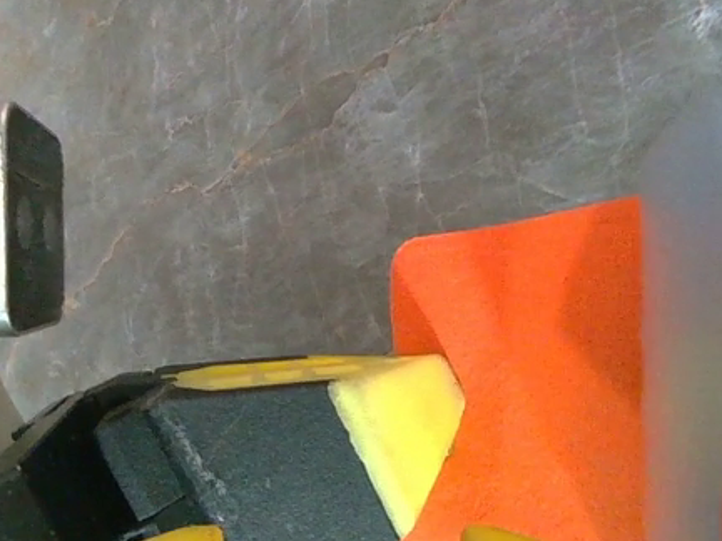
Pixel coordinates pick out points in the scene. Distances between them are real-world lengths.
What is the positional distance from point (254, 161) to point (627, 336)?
14.3 cm

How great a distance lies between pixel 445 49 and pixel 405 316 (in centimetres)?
7.1

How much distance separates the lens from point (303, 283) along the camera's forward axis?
20.5 centimetres

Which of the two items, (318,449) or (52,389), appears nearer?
(318,449)

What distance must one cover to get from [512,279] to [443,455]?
42 millimetres

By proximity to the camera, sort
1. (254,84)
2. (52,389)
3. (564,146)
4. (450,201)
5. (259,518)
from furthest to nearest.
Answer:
(52,389) > (254,84) > (450,201) > (564,146) > (259,518)

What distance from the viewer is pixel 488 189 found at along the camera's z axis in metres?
0.160

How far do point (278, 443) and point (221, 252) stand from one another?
128 millimetres

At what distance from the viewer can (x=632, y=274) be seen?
131mm

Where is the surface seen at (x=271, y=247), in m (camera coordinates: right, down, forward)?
(-0.030, -0.007, 0.217)

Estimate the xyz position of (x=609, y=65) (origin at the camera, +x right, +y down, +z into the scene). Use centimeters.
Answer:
(5.2, -4.3, 14.2)

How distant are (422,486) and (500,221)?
6.5 centimetres

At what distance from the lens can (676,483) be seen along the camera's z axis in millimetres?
117

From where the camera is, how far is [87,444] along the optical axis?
0.403 feet

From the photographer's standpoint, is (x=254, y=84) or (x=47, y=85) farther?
(x=47, y=85)

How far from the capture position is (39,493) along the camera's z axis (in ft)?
0.323

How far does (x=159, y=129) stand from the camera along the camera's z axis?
0.281m

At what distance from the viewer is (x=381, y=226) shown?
0.184m

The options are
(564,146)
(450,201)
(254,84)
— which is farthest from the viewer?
(254,84)

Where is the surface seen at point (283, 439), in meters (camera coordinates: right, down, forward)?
(-0.015, 0.032, 0.122)

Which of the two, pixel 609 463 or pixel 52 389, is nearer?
pixel 609 463

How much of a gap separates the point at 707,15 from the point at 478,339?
0.258 ft

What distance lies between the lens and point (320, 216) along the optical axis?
202mm
